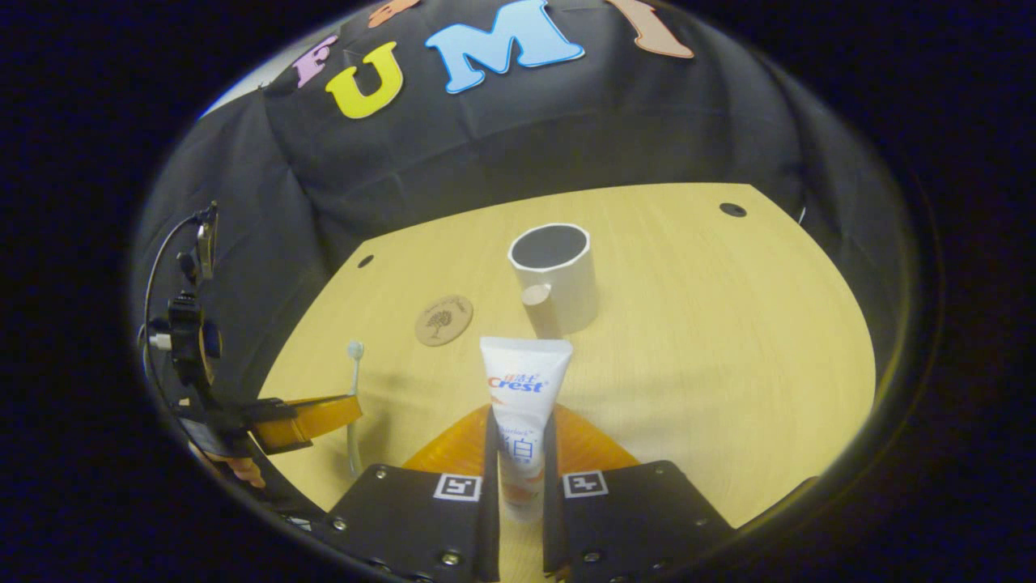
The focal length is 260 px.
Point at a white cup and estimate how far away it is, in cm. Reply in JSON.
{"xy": [548, 253], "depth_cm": 26.8}
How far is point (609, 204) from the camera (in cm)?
45.0
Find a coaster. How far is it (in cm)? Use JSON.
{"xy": [443, 318], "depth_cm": 33.4}
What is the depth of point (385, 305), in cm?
40.6
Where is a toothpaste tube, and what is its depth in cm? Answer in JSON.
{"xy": [527, 363], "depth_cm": 11.5}
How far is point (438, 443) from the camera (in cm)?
9.8
